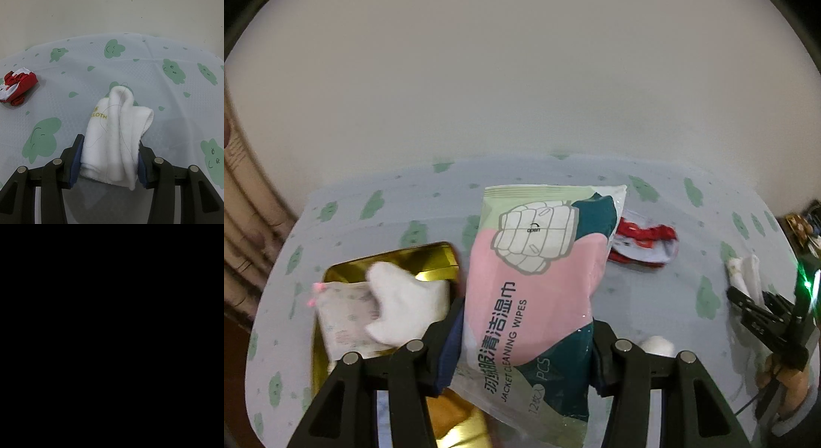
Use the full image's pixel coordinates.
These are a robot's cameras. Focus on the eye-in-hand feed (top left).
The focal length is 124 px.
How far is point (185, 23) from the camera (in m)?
0.21
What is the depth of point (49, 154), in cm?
10.5
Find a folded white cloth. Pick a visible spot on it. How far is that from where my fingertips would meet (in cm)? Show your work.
Where the fingertips would meet: at (108, 139), depth ≈ 12.9 cm
Folded white cloth: at (117, 134), depth ≈ 9.7 cm
Forward = object depth - fingertip depth = 9.7 - 12.9 = -3.2 cm
Right of the fingertips ≈ 0.7 cm
Down from the fingertips ≈ -1.3 cm
Distance = sqrt(forward^2 + right^2 + down^2) = sqrt((-3.2)^2 + 0.7^2 + (-1.3)^2) = 3.5 cm
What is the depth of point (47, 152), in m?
0.11
